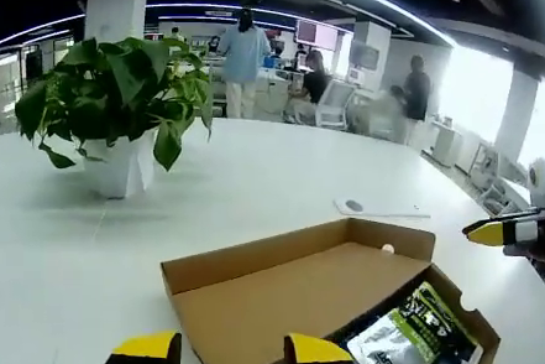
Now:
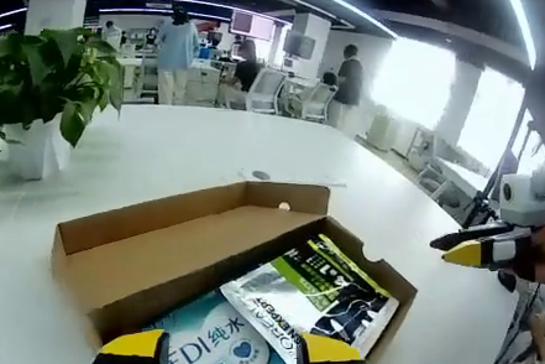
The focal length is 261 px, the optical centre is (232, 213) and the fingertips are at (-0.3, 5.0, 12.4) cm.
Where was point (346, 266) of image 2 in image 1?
[446, 316]
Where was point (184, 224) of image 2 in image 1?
[293, 263]
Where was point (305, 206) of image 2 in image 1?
[411, 251]
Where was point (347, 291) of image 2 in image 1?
[446, 341]
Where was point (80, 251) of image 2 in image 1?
[187, 291]
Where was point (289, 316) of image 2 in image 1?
out of view
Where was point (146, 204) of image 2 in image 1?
[259, 243]
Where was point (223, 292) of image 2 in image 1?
[349, 348]
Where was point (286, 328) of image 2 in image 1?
out of view
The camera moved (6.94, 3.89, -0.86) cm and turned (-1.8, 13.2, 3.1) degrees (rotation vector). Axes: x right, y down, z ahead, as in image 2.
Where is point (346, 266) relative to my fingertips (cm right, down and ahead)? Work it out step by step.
Same point in image 1: (446, 316)
Lens distortion: too large to triangulate
Depth by eye ≈ 27.5 cm
Right of the camera ≈ 13.0 cm
Down from the camera ≈ 6.1 cm
Offset = (right, down, depth) - fingertips = (13.0, 6.1, 27.5) - (-0.3, 5.0, 12.4) = (13.3, 1.1, 15.1) cm
Would closing now pinch that exact spot? no
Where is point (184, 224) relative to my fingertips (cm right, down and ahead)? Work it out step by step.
Same point in image 1: (293, 263)
Lens distortion: small
Without the rotation = (293, 263) rotated by (1.8, -13.2, -3.1) degrees = (234, 252)
Disparity in x = 234 - 184 = 50 px
Pixels from centre = 234 - 232 = 2 px
Depth = (focal length * move right - pixels from centre * move ahead) / disparity = (261 * 6.94 - 2 * (-0.86)) / 50 = (1811.34 - (-1.72)) / 50 = 1813.06 / 50 = 36.3 cm
Right of the camera = (x - centre x) * depth / focal length = (184 - 232) * 36.3 / 261 = -6.7 cm
Down from the camera = (y - centre y) * depth / focal length = (224 - 213) * 36.3 / 261 = 1.5 cm
Offset = (right, down, depth) - fingertips = (-6.7, 1.5, 36.3) - (-0.3, 5.0, 12.4) = (-6.4, -3.5, 23.9) cm
Would closing now pinch that exact spot? no
